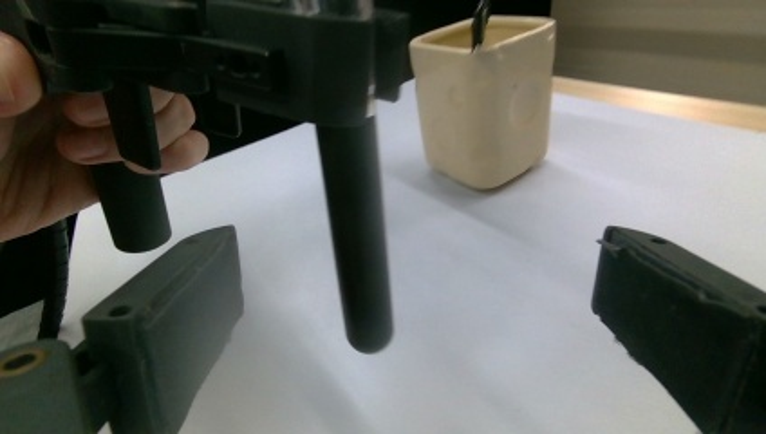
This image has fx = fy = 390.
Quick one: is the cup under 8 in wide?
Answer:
yes
